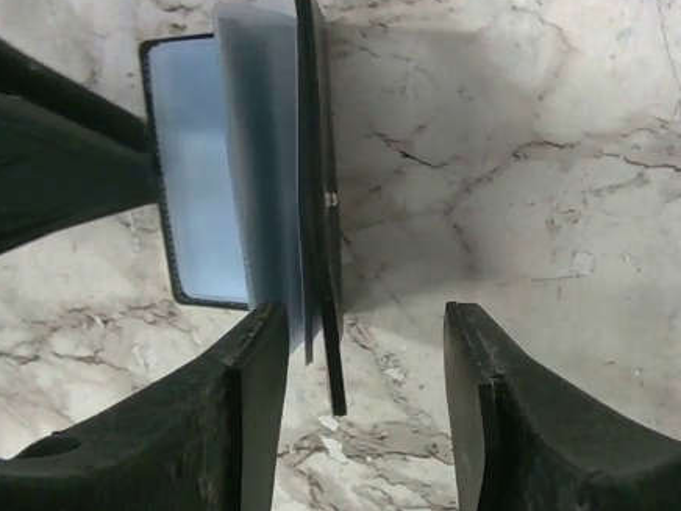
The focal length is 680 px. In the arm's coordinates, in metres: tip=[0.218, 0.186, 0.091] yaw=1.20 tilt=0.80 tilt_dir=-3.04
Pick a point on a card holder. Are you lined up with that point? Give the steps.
Card holder: at (239, 78)
Spot straight below the gripper: (479, 248)
Offset right in the picture: about -0.046 m
Offset up in the picture: about 0.053 m
Picture right, in the arm's axes = (cos(yaw), sin(yaw)) = (cos(1.20), sin(1.20)) = (0.362, 0.932)
Picture up, in the arm's axes = (-sin(yaw), cos(yaw)) = (-0.932, 0.362)
Move = offset right * picture right + offset up * picture up = -0.046 * (0.362, 0.932) + 0.053 * (-0.932, 0.362) = (-0.066, -0.024) m
New position = tip + move = (0.218, 0.186) + (-0.066, -0.024) = (0.152, 0.162) m
Length of the move = sqrt((-0.066)^2 + (-0.024)^2) = 0.070 m
Lined up (within 0.02 m)? 0.070 >= 0.02, so no
